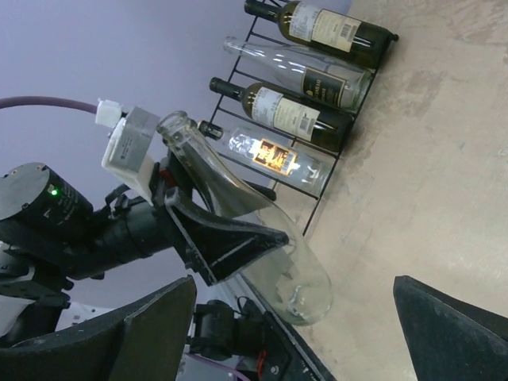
The black-capped bottle at (275, 107) measures 7.6 cm across.
Depth-wise, of the wine rack and the wine bottle at (317, 75), the nearer is the wine bottle.
